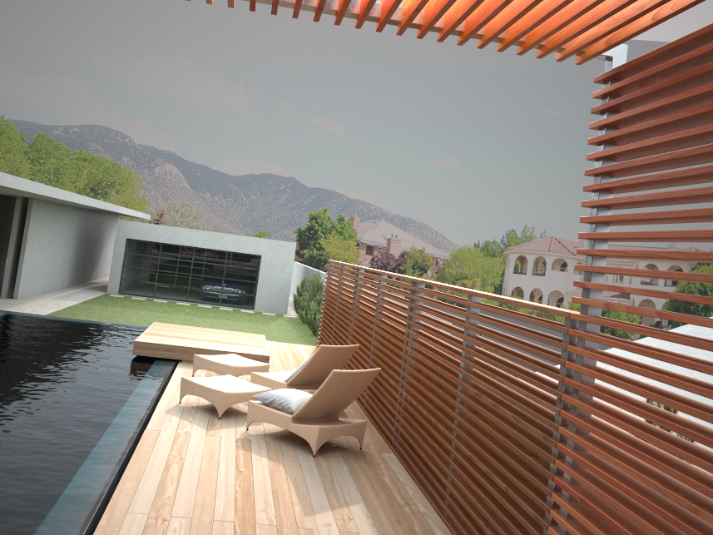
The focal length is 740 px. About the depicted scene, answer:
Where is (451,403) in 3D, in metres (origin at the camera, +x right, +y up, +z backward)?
(0.73, -1.04, -5.88)

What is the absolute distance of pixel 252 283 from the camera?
28384 millimetres

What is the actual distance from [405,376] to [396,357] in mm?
553

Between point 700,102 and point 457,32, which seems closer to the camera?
point 700,102

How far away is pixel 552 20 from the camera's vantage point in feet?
11.4

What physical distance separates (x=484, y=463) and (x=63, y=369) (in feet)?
20.4

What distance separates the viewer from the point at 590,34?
3.57 metres

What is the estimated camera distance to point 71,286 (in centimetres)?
2809

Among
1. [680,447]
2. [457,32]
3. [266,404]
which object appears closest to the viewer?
[680,447]

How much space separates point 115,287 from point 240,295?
4.66 m

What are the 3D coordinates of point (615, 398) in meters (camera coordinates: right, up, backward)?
(1.18, -0.59, -3.48)

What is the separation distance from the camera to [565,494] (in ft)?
13.0

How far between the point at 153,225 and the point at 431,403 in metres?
22.8

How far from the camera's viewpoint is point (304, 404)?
711cm

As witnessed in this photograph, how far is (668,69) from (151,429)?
566 cm

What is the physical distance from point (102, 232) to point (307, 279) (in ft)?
36.7

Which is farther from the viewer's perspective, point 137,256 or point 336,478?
point 137,256

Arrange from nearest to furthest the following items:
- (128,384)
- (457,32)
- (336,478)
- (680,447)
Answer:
(680,447) → (457,32) → (336,478) → (128,384)

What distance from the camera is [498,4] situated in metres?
3.23

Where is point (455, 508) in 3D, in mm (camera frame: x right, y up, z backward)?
(706, -1721, -5515)

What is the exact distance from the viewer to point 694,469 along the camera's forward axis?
306 centimetres

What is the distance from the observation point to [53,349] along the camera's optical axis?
10.7 metres

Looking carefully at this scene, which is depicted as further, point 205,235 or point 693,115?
point 205,235
